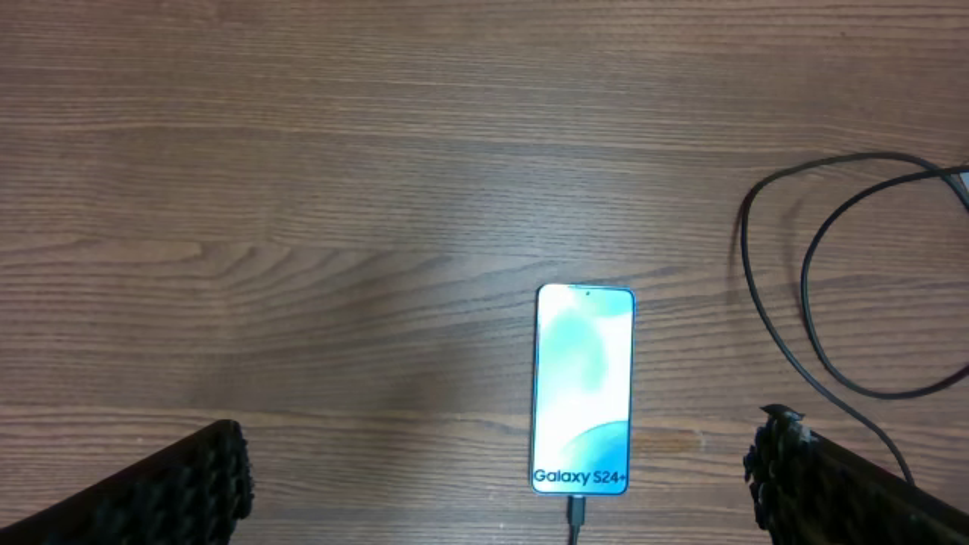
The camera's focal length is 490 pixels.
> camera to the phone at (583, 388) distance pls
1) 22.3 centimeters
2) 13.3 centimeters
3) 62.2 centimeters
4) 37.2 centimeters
4
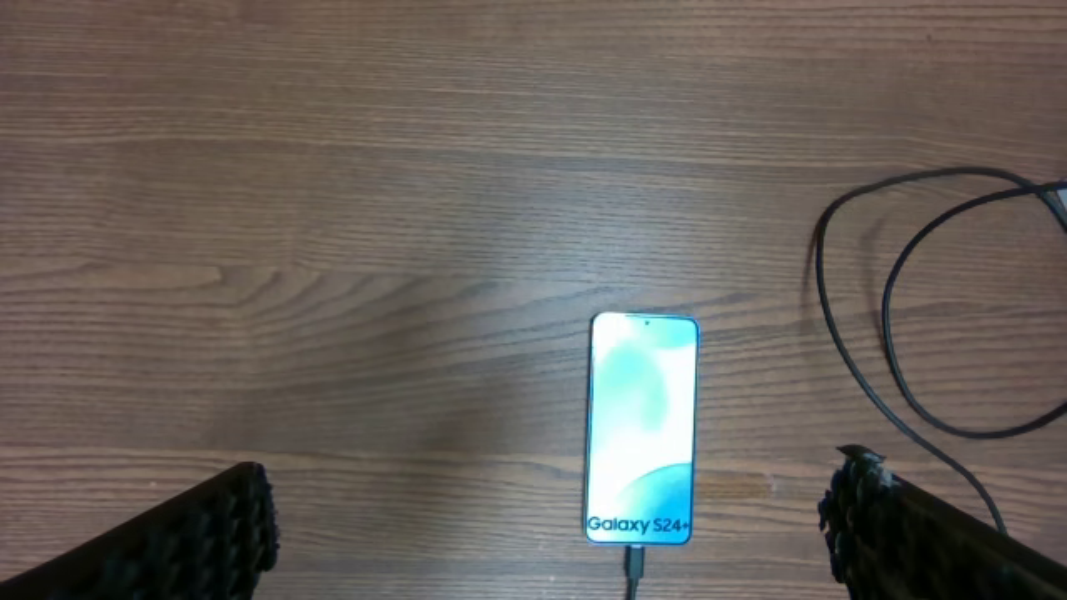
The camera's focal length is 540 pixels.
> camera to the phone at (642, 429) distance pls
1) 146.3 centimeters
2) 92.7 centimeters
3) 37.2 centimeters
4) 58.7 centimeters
3
